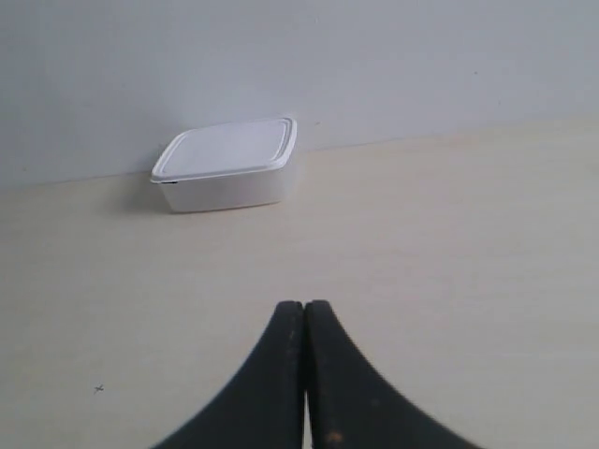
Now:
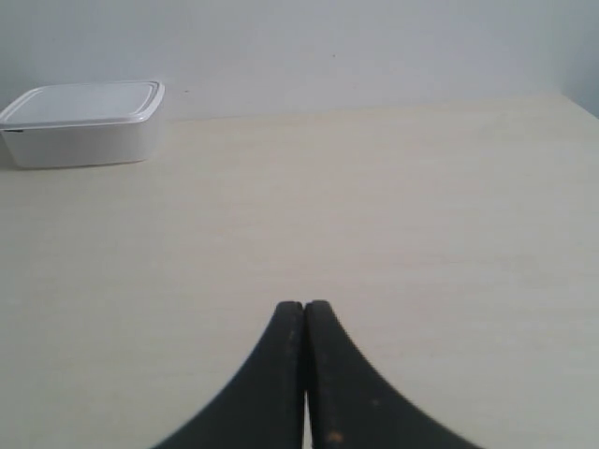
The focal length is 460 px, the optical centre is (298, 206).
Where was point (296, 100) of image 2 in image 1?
[430, 123]
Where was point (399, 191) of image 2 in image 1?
[563, 239]
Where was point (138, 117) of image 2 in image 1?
[276, 163]
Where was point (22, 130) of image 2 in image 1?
[176, 182]
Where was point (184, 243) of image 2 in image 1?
[331, 301]
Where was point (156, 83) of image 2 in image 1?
[289, 120]
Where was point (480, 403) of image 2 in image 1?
out of view
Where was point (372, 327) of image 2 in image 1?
[548, 424]
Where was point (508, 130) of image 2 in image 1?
out of view
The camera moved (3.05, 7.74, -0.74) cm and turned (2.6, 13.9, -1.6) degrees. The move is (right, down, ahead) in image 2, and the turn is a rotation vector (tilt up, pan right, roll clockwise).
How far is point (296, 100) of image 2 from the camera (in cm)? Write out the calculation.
In image 1: (430, 123)
Lens distortion: small
With the camera's turn undone = (430, 123) rotated by (-2.6, -13.9, 1.6) degrees = (316, 149)
Shift in y = 149 - 100 = 49 px
Pixels from centre = 149 - 206 = -57 px
Depth = (focal length * move down - pixels from centre * move ahead) / shift = (460 * 7.74 - (-57) * (-0.74)) / 49 = (3560.4 - 42.18) / 49 = 3518.22 / 49 = 71.8 cm
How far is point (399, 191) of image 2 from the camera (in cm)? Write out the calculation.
In image 1: (563, 239)
Lens distortion: small
With the camera's turn undone = (563, 239) rotated by (-2.6, -13.9, 1.6) degrees = (430, 261)
Shift in y = 261 - 191 = 70 px
Pixels from centre = 261 - 206 = 55 px
Depth = (focal length * move down - pixels from centre * move ahead) / shift = (460 * 7.74 - 55 * (-0.74)) / 70 = (3560.4 - (-40.7)) / 70 = 3601.1 / 70 = 51.4 cm
